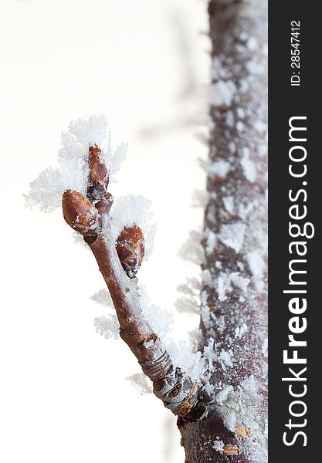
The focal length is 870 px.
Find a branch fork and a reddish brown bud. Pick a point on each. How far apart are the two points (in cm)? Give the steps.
Branch fork: at (127, 288), depth ≈ 8.1 cm
Reddish brown bud: at (130, 249), depth ≈ 8.2 cm
Offset in the image plane ≈ 0.4 cm
Depth offset = 8.2 − 8.1 = 0.1 cm
Distance = √(offset in the image plane² + depth offset²) = √(0.4² + 0.1²) = 0.4 cm
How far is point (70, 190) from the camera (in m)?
0.076
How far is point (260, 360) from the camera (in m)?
0.097
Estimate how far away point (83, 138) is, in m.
0.079
